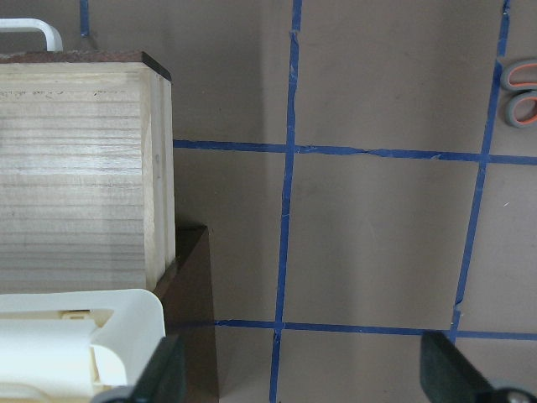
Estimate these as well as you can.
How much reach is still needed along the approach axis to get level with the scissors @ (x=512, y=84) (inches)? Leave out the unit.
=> 12.3
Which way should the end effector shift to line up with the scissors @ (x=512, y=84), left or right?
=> right
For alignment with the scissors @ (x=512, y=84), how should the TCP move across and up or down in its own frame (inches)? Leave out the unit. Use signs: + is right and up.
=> (10.7, 6.6)
